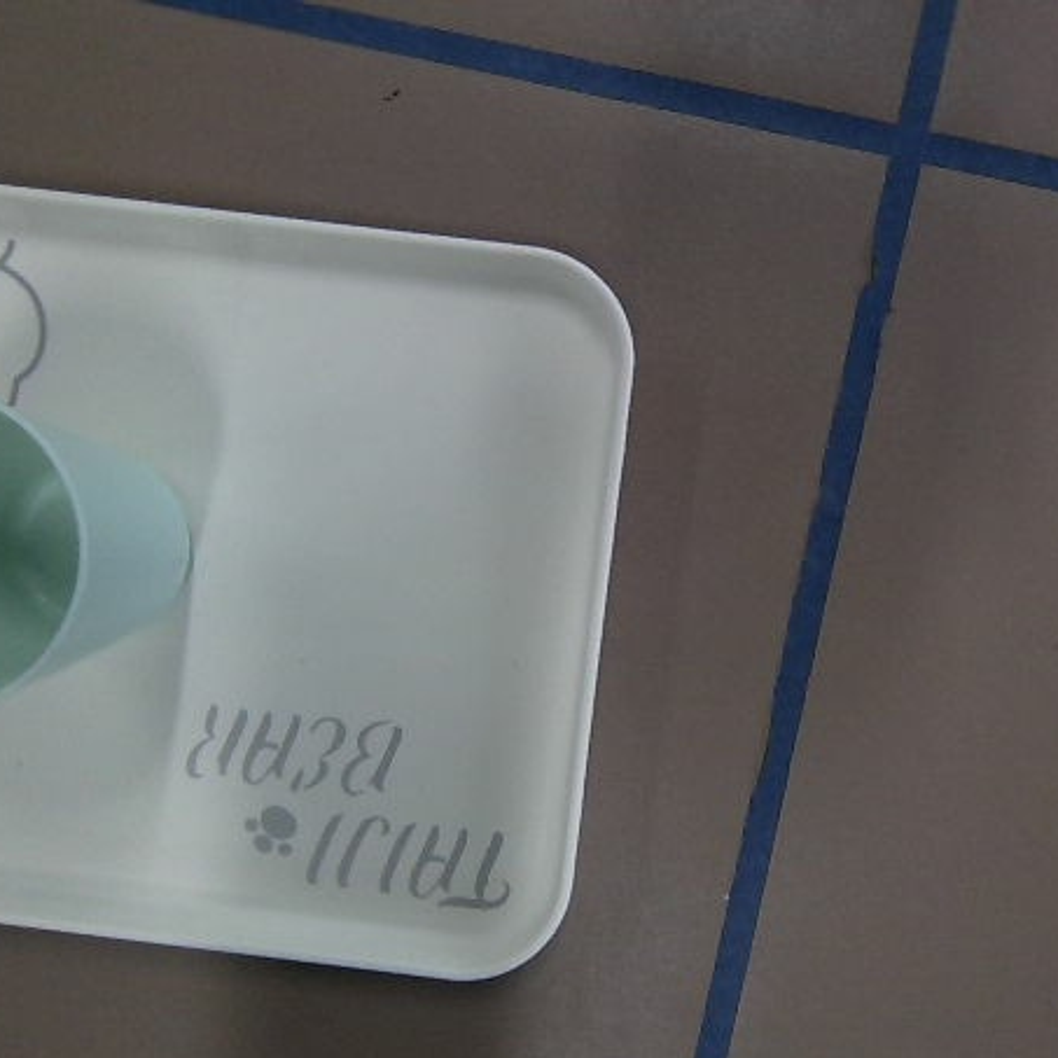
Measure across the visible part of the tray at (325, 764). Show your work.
Real size: about 22.7 cm
Edges: (184, 945), (269, 219)
Apparent size = sqrt((269 - 184)^2 + (945 - 219)^2) = 731 px
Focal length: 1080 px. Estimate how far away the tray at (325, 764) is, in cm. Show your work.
Depth = focal length * real size / apparent size = 1080 * 22.7 / 731 = 33.5 cm
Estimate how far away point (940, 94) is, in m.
0.33
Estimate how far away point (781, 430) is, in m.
0.34
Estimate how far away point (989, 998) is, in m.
0.34
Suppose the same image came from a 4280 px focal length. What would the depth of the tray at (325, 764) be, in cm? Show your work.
Depth = focal length * real size / apparent size = 4280 * 22.7 / 731 = 132.9 cm
